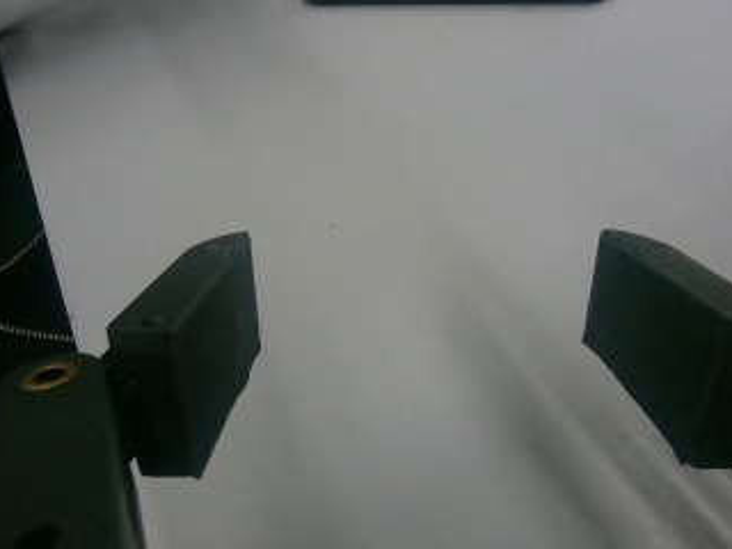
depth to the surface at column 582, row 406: 14.1 cm
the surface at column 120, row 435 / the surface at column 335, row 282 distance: 12.5 cm
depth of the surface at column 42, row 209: 25.8 cm
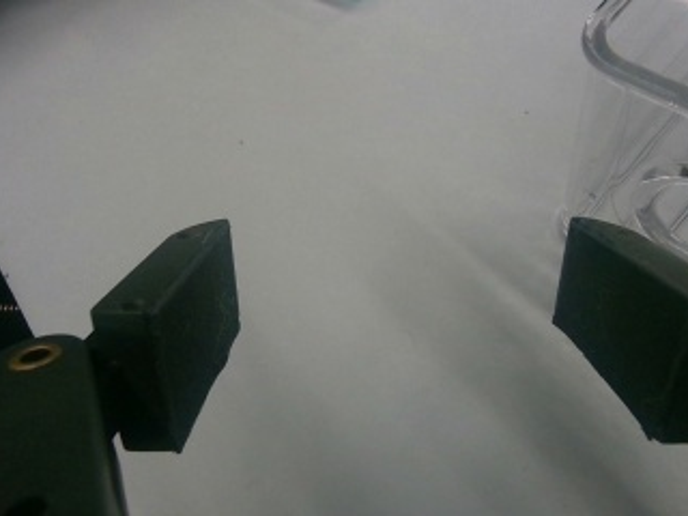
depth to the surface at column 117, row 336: 7.1 cm
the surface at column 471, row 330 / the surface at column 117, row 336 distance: 9.7 cm
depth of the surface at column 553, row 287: 13.2 cm
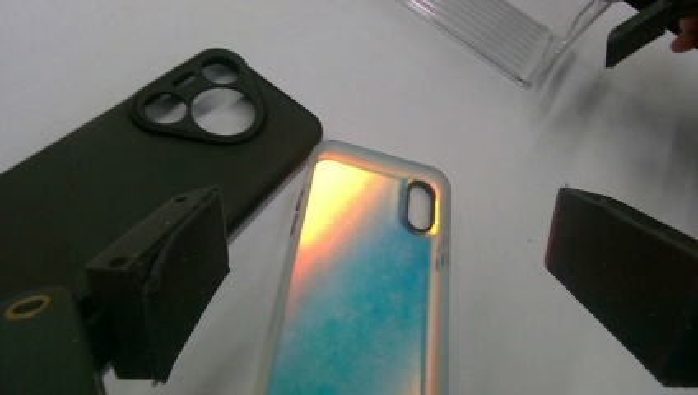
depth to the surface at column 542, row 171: 22.8 cm
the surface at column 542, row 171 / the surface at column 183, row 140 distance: 20.9 cm
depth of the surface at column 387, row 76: 22.8 cm
